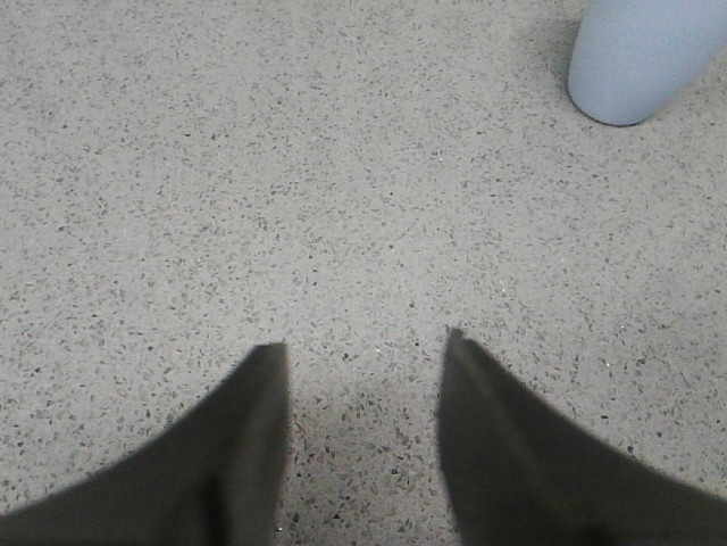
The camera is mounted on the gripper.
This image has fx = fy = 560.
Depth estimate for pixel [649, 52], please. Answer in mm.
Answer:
277 millimetres.
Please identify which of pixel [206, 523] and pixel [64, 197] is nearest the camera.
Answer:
Pixel [206, 523].
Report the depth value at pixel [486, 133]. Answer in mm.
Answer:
323 millimetres.
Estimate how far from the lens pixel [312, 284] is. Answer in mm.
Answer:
268 millimetres.
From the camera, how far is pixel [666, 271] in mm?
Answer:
287 millimetres.
